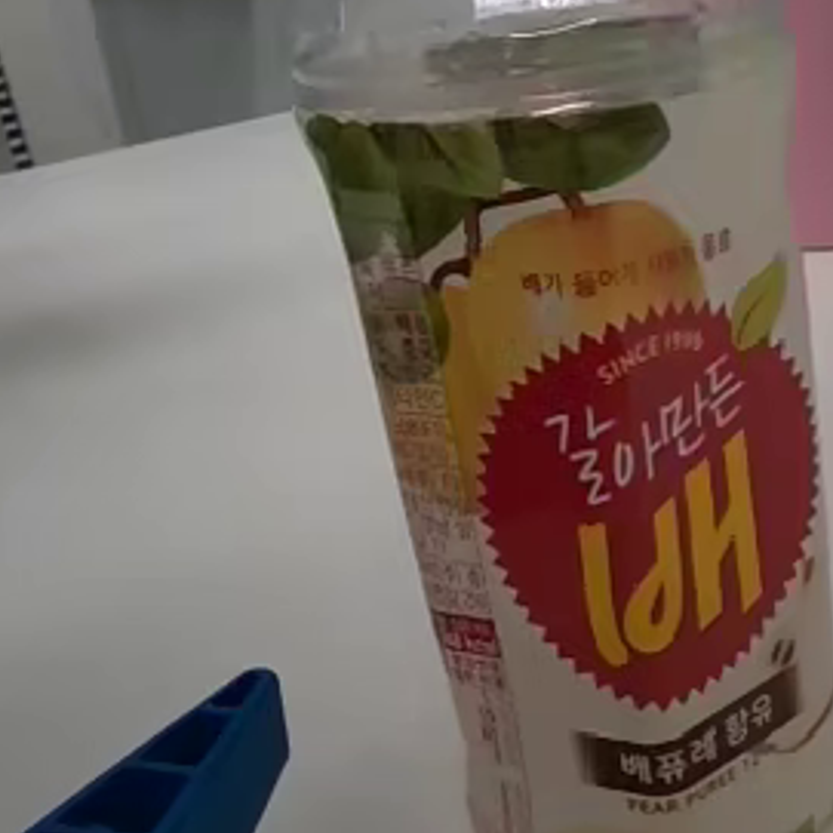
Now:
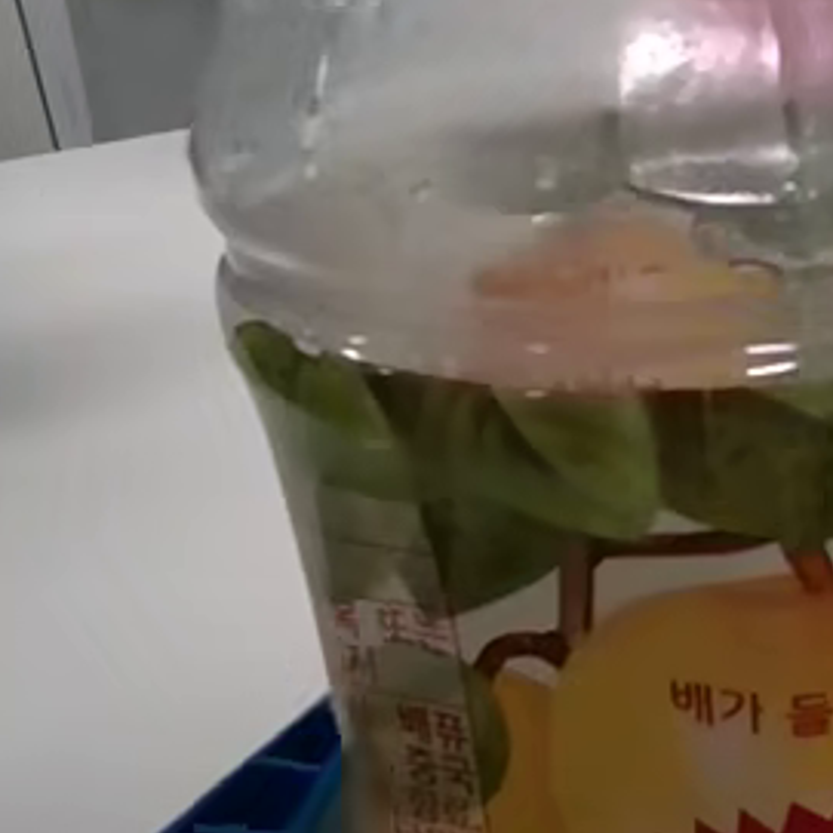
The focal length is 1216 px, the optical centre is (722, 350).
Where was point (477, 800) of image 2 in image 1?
[437, 365]
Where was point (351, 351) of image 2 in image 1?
[362, 119]
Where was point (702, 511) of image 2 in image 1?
[522, 177]
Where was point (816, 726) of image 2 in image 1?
[588, 291]
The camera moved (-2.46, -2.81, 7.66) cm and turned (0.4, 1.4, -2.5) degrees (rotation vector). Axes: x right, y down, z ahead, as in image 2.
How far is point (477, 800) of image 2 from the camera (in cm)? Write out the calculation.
Same point in image 1: (437, 365)
Lens distortion: small
Without the rotation = (437, 365) rotated by (-0.4, -1.4, 2.5) degrees = (405, 360)
Disparity in y = 360 - 800 = -440 px
Pixels from centre = 360 - 350 = 10 px
Depth = (focal length · move down - pixels from centre · move ahead) / disparity = (1216 · (-2.81) - 10 · 7.66) / (-440) = (-3416.96 - 76.6) / (-440) = -3493.56 / (-440) = 7.9 cm
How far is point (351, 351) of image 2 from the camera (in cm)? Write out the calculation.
Same point in image 1: (362, 119)
Lens distortion: small
Without the rotation = (362, 119) rotated by (-0.4, -1.4, 2.5) degrees = (340, 110)
Disparity in y = 110 - 351 = -241 px
Pixels from centre = 110 - 350 = -240 px
Depth = (focal length · move down - pixels from centre · move ahead) / disparity = (1216 · (-2.81) - (-240) · 7.66) / (-241) = (-3416.96 - (-1838.4)) / (-241) = -1578.56 / (-241) = 6.6 cm
